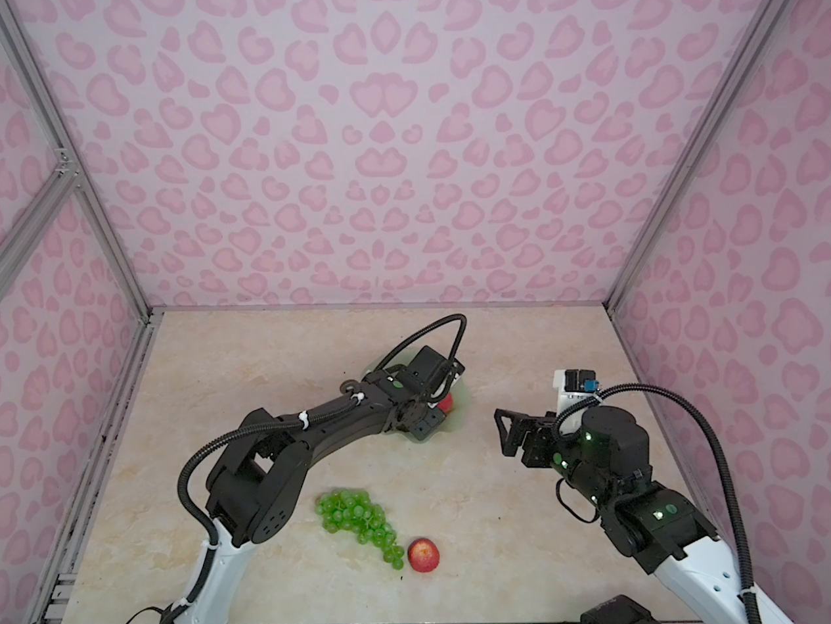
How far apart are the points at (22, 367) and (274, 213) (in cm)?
56.2
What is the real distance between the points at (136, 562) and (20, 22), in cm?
90.5
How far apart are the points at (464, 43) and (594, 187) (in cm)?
41.2
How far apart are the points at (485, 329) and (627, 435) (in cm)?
66.7
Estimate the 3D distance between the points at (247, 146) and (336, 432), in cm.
63.9
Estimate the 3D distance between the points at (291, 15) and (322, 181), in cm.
29.5
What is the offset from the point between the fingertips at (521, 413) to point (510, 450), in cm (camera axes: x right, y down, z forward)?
-4.2, 4.3, -7.5
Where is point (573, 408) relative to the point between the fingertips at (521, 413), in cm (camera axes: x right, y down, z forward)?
1.9, -2.5, -13.9
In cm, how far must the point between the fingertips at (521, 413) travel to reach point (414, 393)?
19.1
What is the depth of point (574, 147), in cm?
96.2
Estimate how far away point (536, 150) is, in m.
0.966
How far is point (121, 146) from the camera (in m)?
0.950
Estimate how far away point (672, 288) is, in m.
1.056
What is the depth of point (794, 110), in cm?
75.6
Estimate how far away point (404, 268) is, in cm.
118.1
